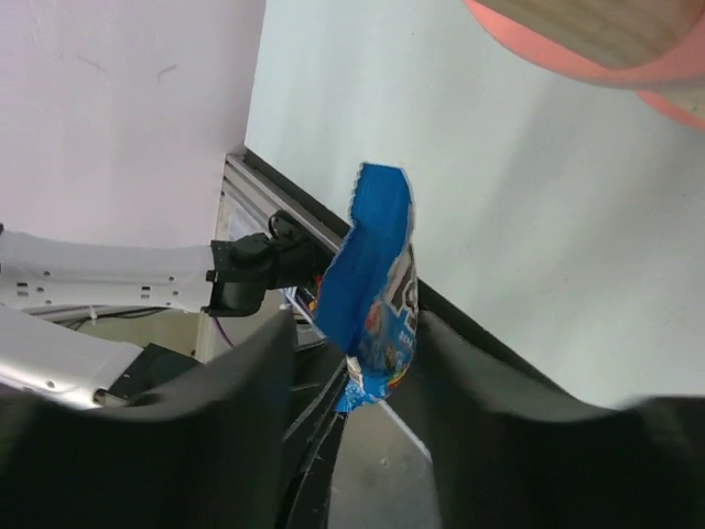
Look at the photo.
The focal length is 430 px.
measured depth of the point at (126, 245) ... 745 millimetres
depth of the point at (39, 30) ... 537 millimetres
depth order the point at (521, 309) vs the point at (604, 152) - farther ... the point at (521, 309)
